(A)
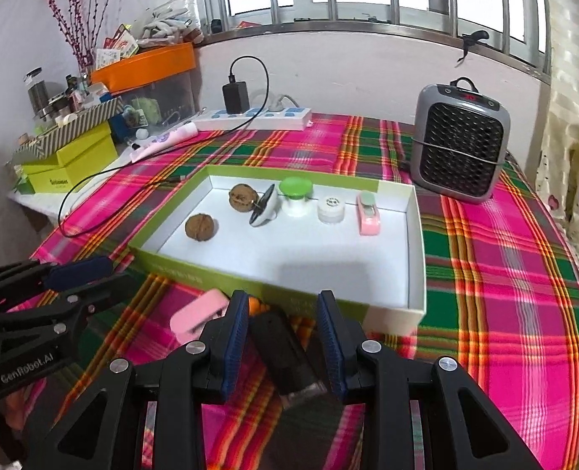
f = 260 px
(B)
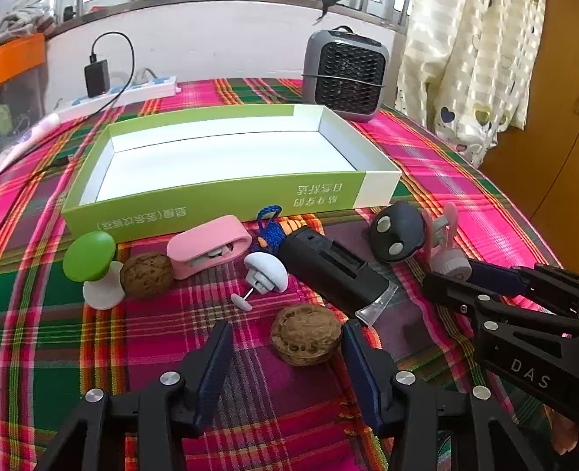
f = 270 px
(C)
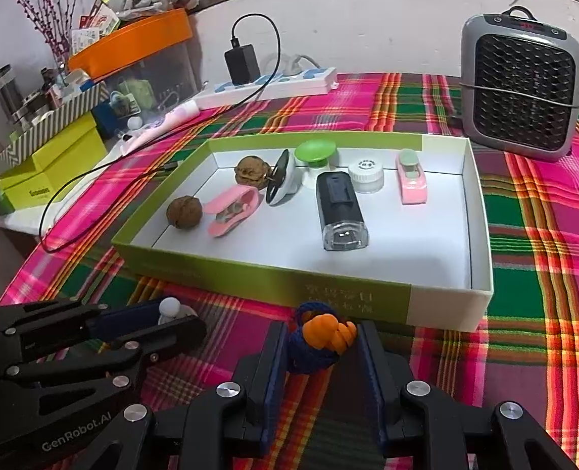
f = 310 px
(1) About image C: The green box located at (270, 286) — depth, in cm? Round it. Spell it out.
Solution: Sixteen centimetres
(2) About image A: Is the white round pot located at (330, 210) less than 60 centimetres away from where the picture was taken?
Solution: Yes
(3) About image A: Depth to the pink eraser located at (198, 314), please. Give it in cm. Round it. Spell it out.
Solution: Seventeen centimetres
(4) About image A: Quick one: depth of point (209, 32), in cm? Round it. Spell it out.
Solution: Fifty-one centimetres
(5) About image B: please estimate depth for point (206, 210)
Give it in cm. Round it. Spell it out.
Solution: Sixteen centimetres
